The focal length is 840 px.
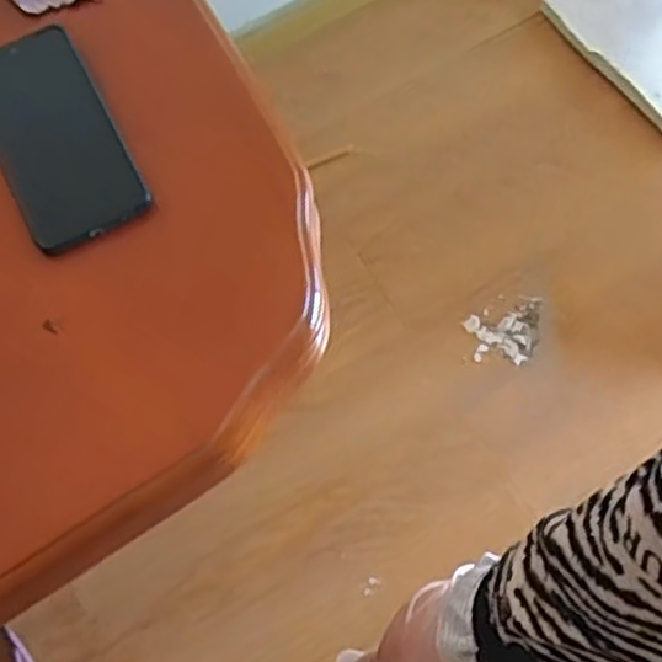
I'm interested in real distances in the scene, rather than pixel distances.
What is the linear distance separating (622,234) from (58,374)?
0.990 m

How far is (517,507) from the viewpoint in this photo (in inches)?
46.34

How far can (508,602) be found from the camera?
0.431 m

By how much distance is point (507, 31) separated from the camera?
59.14 inches

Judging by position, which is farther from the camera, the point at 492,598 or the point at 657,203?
the point at 657,203

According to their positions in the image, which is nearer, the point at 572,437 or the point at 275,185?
the point at 275,185

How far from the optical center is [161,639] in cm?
115.8

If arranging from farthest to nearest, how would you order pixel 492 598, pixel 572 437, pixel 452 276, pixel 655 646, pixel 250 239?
pixel 452 276, pixel 572 437, pixel 250 239, pixel 492 598, pixel 655 646

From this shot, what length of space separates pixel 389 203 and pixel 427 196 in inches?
2.59

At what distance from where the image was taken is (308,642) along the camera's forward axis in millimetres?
1127

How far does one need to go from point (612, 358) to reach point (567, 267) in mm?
155

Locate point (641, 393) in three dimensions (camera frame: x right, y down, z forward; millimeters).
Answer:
(455, 91, 1215)

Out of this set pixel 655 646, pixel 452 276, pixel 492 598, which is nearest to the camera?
pixel 655 646

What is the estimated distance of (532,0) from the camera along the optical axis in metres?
1.508

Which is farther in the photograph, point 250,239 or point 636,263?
point 636,263

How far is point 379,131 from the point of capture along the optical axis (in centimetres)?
143.1

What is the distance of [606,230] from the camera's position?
128.1 cm

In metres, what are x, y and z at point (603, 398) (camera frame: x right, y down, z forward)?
(0.402, 0.099, 1.226)

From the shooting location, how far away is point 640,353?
4.049 feet

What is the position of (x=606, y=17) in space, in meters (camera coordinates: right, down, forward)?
(0.462, -0.526, 1.408)

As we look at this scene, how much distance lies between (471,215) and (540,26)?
37.9cm

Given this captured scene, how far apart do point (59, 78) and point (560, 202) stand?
3.043 ft

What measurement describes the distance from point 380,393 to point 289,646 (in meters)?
0.380
